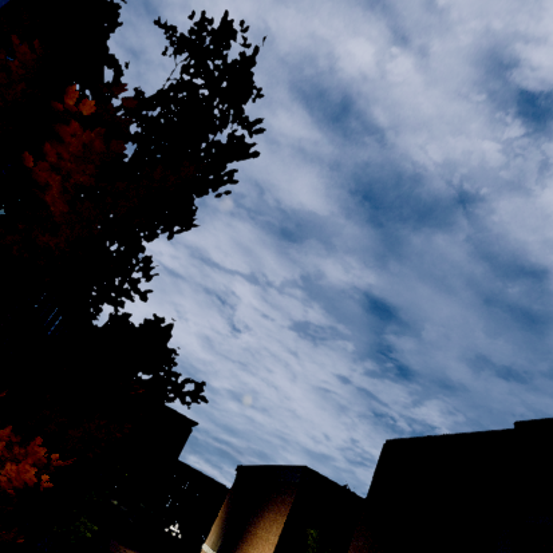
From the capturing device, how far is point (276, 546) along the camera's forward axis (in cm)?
2266

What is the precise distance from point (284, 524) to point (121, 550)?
1917 centimetres

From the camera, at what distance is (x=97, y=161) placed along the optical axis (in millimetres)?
4491

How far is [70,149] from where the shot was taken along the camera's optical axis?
4.42 meters

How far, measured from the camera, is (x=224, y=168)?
613 cm

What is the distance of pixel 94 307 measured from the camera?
6693mm

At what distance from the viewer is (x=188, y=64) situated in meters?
6.16

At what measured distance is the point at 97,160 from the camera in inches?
177

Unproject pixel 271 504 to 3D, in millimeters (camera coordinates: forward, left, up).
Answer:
(26449, 452, -14768)

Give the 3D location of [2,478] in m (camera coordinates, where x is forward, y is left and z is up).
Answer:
(3.68, 2.62, -1.92)

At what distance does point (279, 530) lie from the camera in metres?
23.3

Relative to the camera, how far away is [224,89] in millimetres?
5920

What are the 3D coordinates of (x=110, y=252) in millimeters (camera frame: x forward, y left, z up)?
(5056, 2031, 273)
